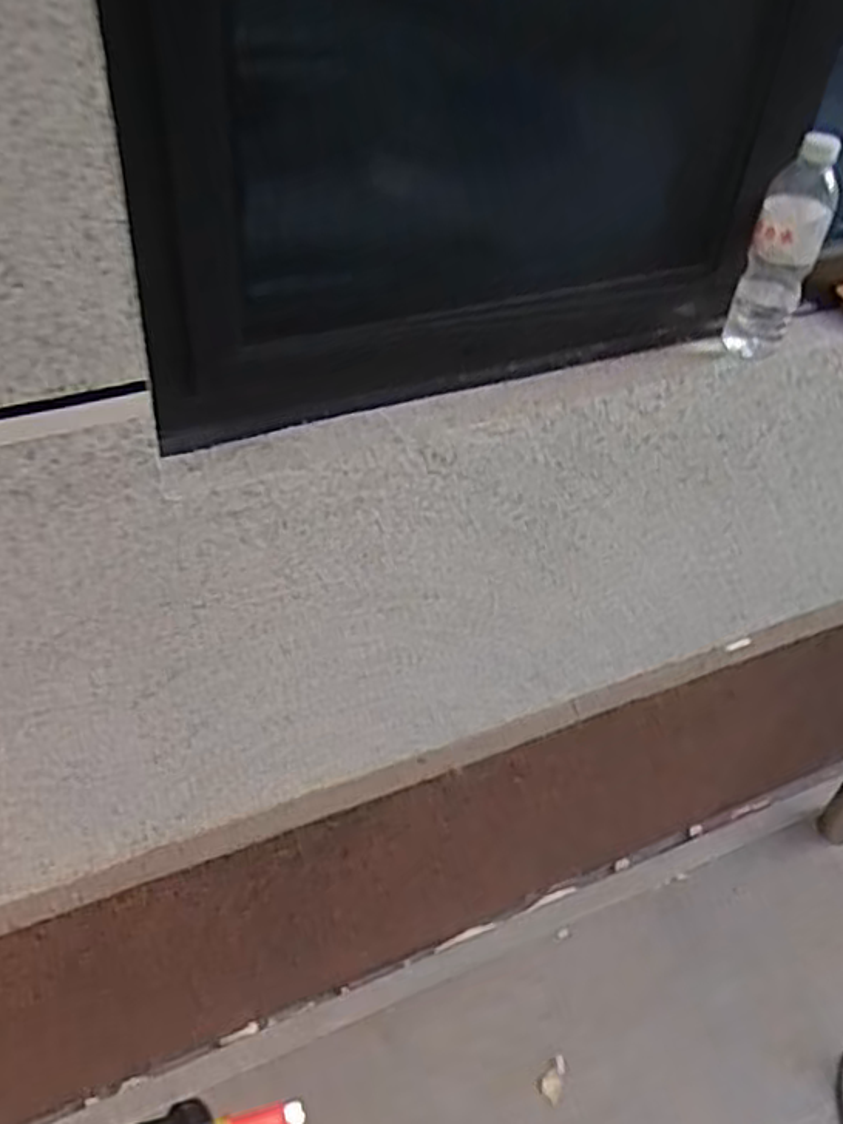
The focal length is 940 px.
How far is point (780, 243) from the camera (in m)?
0.92
